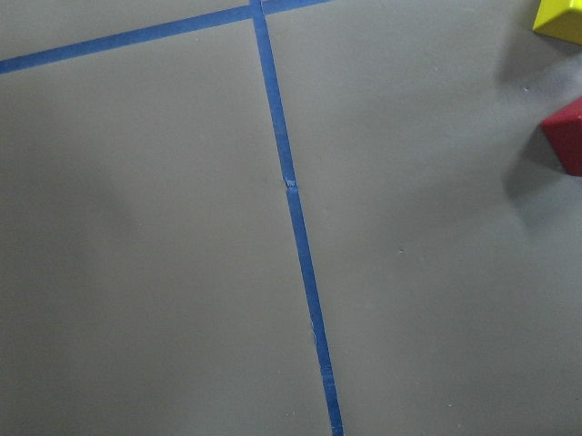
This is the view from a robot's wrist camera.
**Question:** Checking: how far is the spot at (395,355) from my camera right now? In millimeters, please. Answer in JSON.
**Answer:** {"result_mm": 350}

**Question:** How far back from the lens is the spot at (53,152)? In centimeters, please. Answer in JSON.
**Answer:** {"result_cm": 33.9}

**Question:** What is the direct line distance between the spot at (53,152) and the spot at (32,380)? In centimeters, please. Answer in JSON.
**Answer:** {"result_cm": 19.8}

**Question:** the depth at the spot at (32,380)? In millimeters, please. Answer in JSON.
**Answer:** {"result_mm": 364}

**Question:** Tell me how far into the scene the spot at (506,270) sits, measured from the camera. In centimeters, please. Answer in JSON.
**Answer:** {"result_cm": 33.7}

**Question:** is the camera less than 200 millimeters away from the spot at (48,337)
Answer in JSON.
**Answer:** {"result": false}

